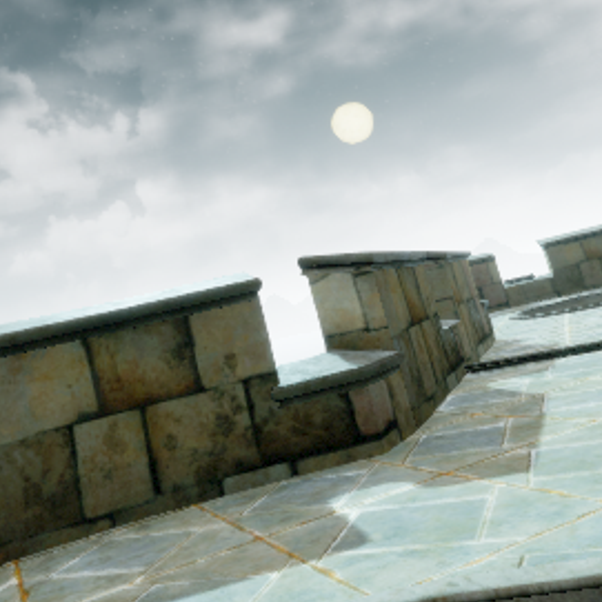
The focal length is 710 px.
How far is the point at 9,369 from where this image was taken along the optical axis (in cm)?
488

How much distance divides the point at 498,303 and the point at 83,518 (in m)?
16.4

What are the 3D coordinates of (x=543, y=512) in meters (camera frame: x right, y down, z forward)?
(1.06, 0.91, 3.67)

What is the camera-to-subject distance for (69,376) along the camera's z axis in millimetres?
5054

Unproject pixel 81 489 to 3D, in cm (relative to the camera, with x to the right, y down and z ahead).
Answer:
(-154, 126, 503)

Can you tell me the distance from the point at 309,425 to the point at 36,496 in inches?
77.6

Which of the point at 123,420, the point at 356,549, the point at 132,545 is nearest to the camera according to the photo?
the point at 356,549

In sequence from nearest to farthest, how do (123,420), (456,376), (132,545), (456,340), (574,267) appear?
(132,545)
(123,420)
(456,376)
(456,340)
(574,267)

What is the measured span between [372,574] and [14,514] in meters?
2.66

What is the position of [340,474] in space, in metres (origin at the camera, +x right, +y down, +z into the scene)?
(0.23, 1.14, 5.27)

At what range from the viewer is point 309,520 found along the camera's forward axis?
14.1 ft

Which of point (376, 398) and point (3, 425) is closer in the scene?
point (3, 425)

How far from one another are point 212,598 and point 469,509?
1.35 m

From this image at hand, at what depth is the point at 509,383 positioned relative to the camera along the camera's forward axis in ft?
24.9

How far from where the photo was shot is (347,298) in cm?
631

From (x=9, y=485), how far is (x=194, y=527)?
1.28 meters

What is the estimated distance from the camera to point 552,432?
519cm

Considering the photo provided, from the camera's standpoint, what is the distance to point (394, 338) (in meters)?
6.30

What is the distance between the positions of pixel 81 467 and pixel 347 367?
2047 millimetres

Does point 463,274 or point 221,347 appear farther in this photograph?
point 463,274

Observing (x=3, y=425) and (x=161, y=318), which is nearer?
(x=3, y=425)

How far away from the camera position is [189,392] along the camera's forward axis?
17.5 ft

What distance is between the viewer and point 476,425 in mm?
5924
